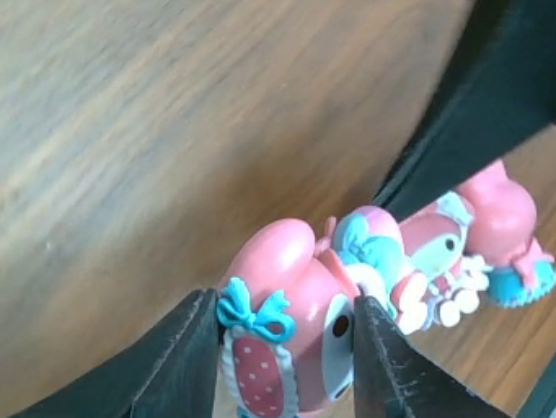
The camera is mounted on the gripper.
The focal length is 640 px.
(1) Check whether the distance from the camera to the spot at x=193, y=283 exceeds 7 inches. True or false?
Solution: true
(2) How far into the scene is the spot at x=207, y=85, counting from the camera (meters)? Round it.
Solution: 0.26 meters
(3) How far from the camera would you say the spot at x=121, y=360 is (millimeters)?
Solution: 103 millimeters
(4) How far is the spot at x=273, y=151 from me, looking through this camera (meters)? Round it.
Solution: 0.27 meters
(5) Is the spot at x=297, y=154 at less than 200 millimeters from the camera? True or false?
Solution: false
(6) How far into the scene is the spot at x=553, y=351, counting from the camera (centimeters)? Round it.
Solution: 33 centimeters
